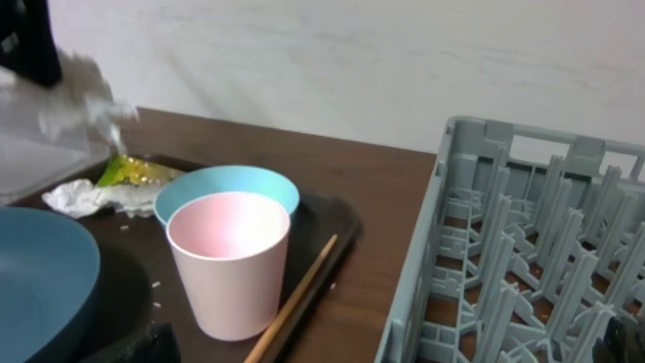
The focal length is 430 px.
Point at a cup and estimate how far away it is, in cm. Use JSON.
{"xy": [230, 226], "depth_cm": 30.4}
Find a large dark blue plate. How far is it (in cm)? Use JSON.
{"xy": [31, 252], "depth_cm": 32.3}
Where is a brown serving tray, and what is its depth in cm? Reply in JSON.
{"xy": [136, 255], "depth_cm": 36.1}
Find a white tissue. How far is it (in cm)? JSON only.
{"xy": [74, 199], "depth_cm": 40.0}
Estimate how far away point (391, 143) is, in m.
0.63
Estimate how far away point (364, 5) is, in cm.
54.4
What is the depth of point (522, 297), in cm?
33.5
